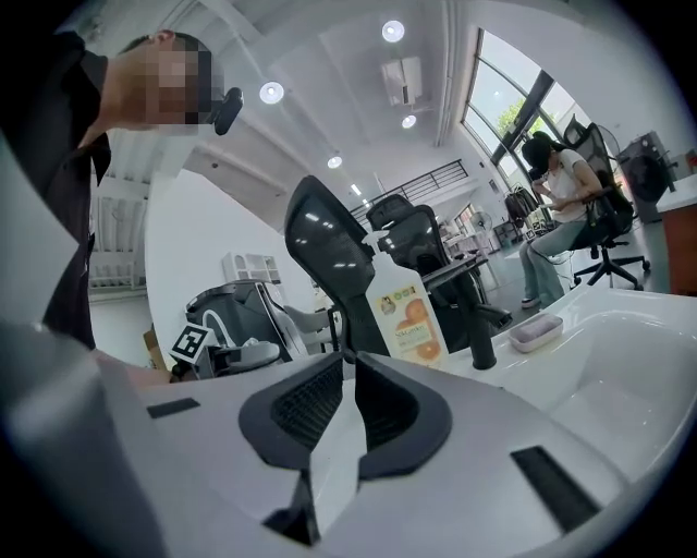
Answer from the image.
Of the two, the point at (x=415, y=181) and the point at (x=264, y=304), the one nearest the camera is the point at (x=264, y=304).
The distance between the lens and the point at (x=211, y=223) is 7.2ft.
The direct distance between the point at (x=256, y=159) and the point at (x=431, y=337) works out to 23.5ft.
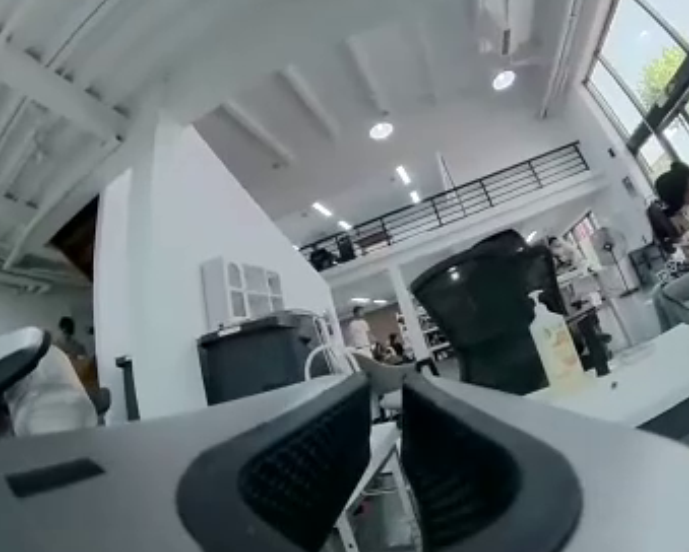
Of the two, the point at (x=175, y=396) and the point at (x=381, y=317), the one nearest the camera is the point at (x=175, y=396).
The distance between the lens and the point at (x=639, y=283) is 14.1ft.
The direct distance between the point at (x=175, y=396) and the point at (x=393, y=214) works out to 20.1ft.
